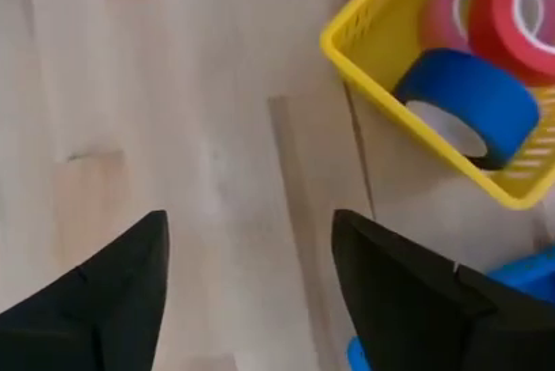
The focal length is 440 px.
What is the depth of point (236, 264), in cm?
24.6
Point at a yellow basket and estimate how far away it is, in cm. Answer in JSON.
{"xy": [371, 60], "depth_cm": 24.4}
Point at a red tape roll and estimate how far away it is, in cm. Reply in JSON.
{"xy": [554, 6], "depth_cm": 20.2}
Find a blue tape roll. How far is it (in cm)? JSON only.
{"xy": [466, 108], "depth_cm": 18.3}
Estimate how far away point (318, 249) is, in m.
0.242
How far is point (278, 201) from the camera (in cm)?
24.7
